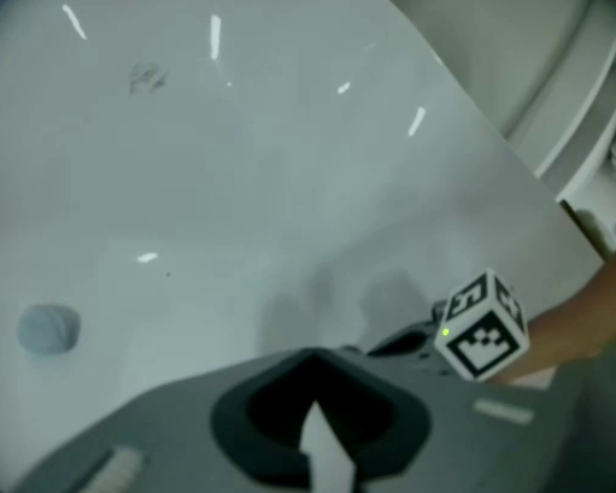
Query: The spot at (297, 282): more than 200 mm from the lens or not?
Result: yep
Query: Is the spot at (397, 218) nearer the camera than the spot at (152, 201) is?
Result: nope
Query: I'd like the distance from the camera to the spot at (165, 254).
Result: That's 207 mm.
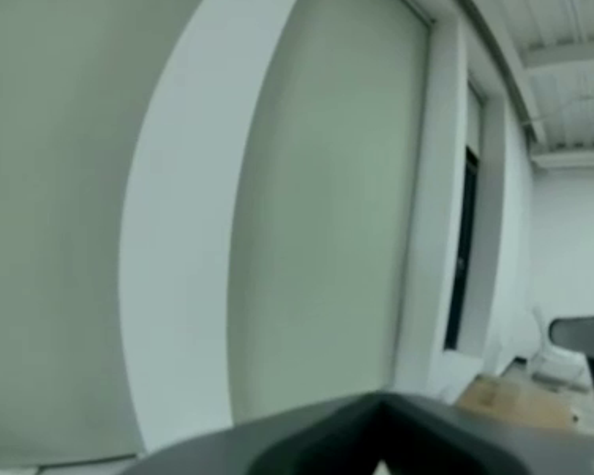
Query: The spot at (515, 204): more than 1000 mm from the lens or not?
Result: yep
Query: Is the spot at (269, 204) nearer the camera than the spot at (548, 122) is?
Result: yep
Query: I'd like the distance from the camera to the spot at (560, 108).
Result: That's 1292 mm.
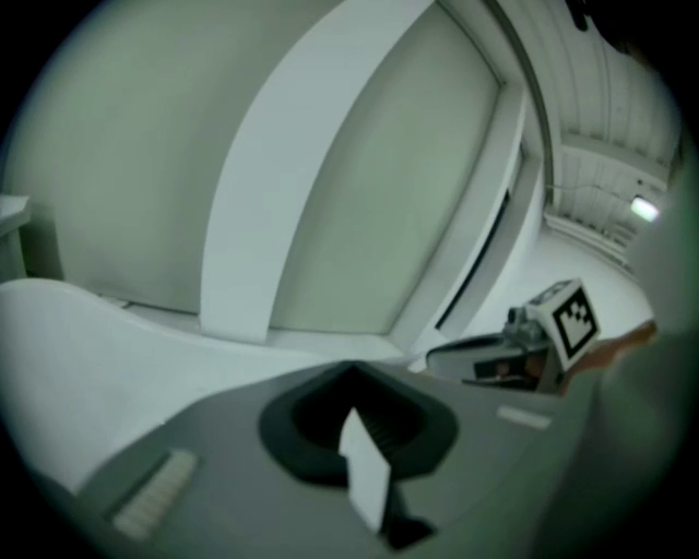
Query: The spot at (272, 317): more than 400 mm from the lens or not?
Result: yep
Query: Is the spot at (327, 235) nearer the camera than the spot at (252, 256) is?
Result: nope
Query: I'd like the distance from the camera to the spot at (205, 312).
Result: That's 360 mm.
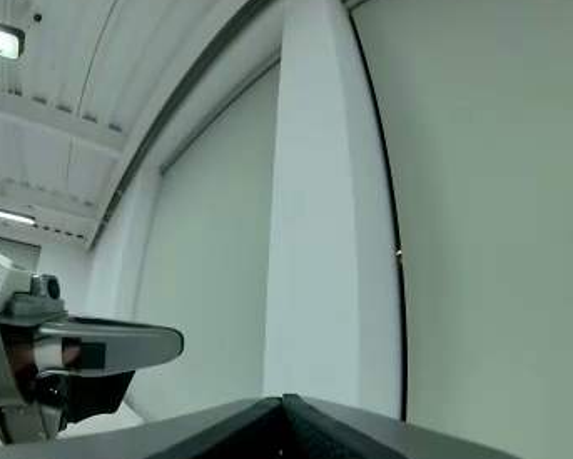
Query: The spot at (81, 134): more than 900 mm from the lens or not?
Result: yep
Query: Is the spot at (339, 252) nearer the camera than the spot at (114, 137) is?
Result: yep
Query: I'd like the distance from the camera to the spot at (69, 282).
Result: That's 3909 mm.
